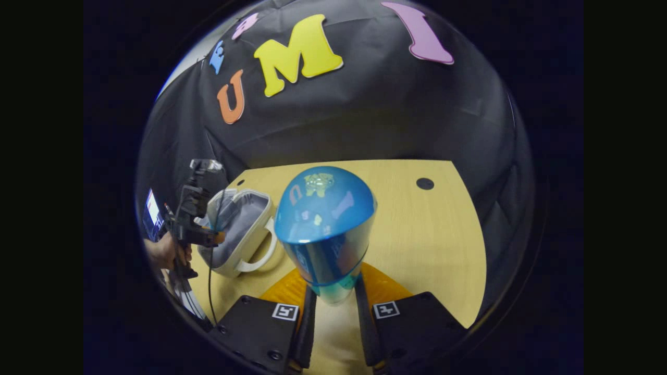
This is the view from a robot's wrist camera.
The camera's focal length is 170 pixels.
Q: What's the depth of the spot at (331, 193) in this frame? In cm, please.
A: 6.5
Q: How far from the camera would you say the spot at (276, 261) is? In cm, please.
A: 37.9
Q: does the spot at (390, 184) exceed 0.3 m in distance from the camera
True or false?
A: true
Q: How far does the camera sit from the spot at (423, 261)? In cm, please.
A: 29.4
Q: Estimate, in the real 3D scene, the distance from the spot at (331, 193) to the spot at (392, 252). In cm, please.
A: 32.8
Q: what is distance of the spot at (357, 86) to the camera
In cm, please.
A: 43.9
